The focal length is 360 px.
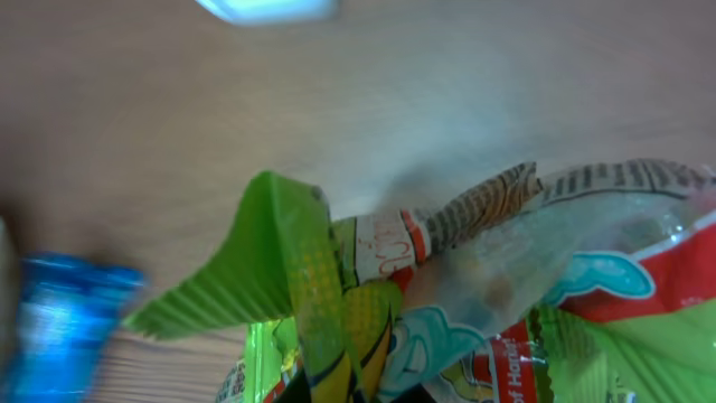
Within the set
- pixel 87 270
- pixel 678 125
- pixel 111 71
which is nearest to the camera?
pixel 678 125

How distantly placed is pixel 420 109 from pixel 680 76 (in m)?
0.15

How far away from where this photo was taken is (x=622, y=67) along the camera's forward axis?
8.32 inches

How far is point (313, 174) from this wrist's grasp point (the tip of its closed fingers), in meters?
0.16

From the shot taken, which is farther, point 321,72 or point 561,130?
point 321,72

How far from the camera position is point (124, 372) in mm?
276

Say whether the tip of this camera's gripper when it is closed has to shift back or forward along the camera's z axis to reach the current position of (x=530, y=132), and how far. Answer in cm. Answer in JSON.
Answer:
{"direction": "forward", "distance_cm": 12.6}

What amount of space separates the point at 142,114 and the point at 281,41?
12.0 cm

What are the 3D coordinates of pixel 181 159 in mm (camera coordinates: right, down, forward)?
(-127, -30, 266)

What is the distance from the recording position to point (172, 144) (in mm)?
267

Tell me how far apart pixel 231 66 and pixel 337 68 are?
7.8 centimetres

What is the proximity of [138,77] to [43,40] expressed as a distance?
9.5 centimetres

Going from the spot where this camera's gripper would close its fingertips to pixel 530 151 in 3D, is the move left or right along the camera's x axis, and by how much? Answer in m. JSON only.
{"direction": "right", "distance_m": 0.108}

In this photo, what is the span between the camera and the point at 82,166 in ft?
0.93

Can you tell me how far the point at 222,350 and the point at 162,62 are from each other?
0.22 m

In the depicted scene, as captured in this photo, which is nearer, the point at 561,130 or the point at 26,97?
the point at 561,130

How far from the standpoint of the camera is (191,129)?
264 mm

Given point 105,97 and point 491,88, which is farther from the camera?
point 105,97

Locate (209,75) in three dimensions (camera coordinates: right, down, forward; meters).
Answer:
(-0.105, -0.090, 0.261)

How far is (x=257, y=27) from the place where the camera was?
0.25m

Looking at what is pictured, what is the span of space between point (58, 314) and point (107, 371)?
70mm

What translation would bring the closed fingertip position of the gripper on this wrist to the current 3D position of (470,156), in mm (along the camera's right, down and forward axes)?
(73, -62, 133)

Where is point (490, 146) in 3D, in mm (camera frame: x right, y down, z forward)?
(85, -33, 225)

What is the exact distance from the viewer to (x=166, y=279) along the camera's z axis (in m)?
0.27

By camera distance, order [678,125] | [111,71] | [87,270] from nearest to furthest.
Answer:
[678,125], [87,270], [111,71]

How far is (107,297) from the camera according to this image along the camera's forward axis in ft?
0.83

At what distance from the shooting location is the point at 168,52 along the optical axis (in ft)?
0.88
